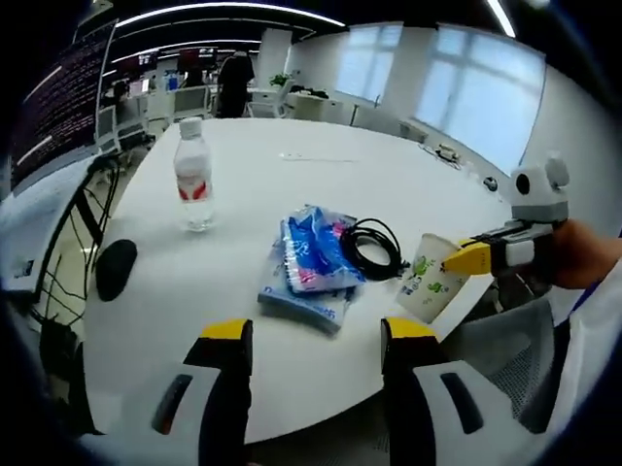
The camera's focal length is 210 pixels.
Quick one: the spot at x=366, y=389 or the blue-and-pink plastic packet seen at x=311, y=264, which is farther out from the camera?
the blue-and-pink plastic packet seen at x=311, y=264
Quick one: the red label seen at x=193, y=182 or the round white table seen at x=292, y=184, which is farther out from the camera?
the round white table
Quick one: the spot at x=254, y=221 or the spot at x=253, y=75, which is farther out from the camera?
the spot at x=253, y=75
Quick one: the spot at x=371, y=243 or the spot at x=479, y=212, which is farther out from the camera?
the spot at x=479, y=212
Quick one: the spot at x=470, y=149 or the spot at x=149, y=187, which is farther out from the camera?
the spot at x=470, y=149
